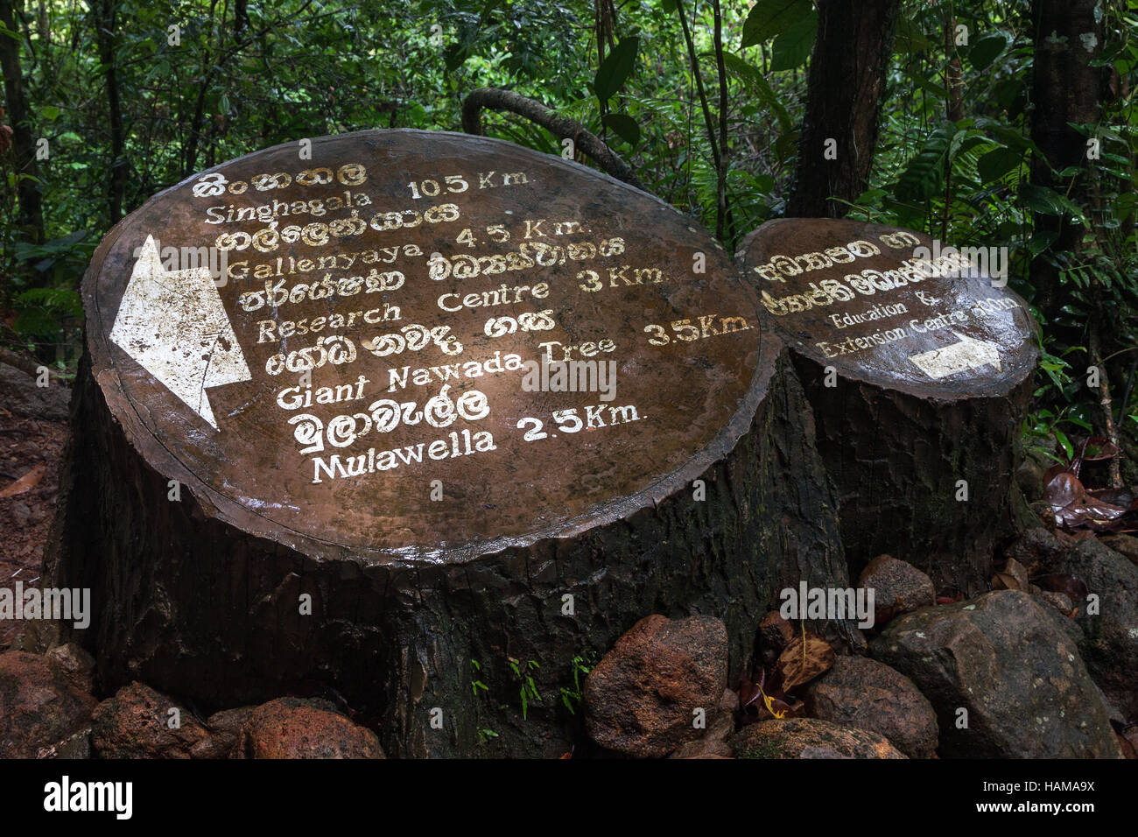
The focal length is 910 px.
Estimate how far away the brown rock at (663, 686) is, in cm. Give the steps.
Edges: (583, 686), (726, 686)
Physical span ≈ 28.2 cm
Span in the image = 726 - 583 = 143 px
Distance from the camera = focal length · physical span / span in the image = 910 · 28.2 / 143 = 179.5 cm
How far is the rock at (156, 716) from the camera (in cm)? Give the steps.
Edges: (90, 733), (208, 733)
Physical span ≈ 22.8 cm
Span in the image = 208 - 90 = 118 px
Distance from the camera = focal length · physical span / span in the image = 910 · 22.8 / 118 = 175.8 cm
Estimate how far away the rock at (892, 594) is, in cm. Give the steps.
Edges: (875, 613), (935, 590)
Physical span ≈ 17.0 cm
Span in the image = √((935 - 875)² + (613 - 590)²) = 64 px
Distance from the camera = focal length · physical span / span in the image = 910 · 17.0 / 64 = 241.7 cm
